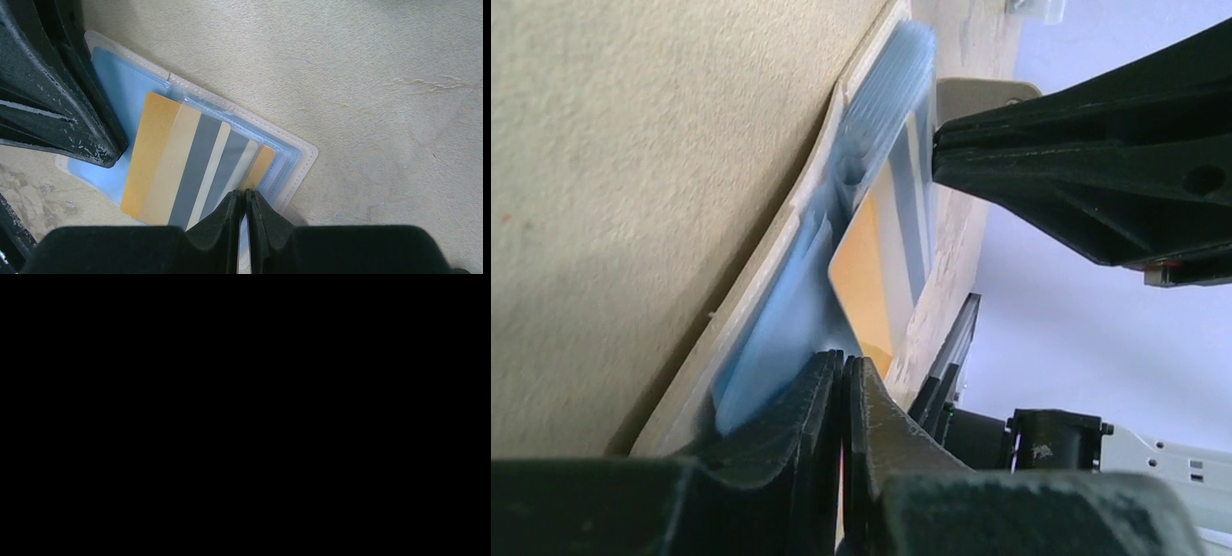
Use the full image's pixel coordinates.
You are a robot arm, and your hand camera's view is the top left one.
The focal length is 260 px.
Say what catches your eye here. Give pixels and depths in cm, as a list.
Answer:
- yellow-orange credit card (150, 148): 15.6 cm

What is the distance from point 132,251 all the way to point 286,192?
0.460ft

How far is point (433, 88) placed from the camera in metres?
0.137

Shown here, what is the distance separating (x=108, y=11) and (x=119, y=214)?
0.462ft

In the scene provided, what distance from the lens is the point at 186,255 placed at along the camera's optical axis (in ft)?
0.154

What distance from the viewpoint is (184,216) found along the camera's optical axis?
0.163m

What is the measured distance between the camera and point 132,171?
162 mm

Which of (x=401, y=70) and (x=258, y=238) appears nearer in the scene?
(x=258, y=238)

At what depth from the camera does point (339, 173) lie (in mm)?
158

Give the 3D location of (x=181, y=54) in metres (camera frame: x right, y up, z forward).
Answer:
(-0.036, 0.050, 0.155)

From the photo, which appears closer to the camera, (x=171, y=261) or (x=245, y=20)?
(x=171, y=261)

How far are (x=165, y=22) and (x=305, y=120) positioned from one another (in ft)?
0.332

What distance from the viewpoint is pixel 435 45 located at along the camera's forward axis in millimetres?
132

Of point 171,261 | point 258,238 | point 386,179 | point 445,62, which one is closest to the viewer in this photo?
point 171,261

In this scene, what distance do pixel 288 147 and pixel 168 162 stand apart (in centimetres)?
7.4

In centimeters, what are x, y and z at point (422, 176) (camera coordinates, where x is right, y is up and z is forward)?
(10.9, -2.4, 15.0)

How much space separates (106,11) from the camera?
15.6 centimetres

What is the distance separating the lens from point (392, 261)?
30 millimetres
